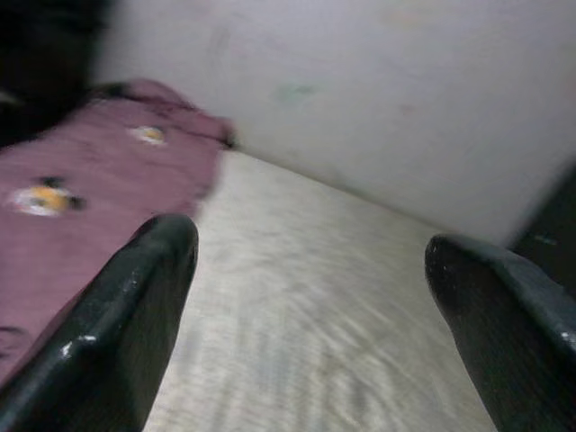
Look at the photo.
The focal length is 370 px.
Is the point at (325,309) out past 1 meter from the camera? no
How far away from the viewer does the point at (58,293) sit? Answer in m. It's about 0.515 meters away.
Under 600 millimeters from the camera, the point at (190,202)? no
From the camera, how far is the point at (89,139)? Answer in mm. I'd estimate 930 millimeters.
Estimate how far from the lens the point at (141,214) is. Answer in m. I'd say 0.761 meters.
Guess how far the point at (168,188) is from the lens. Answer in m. Depth: 0.890 meters.
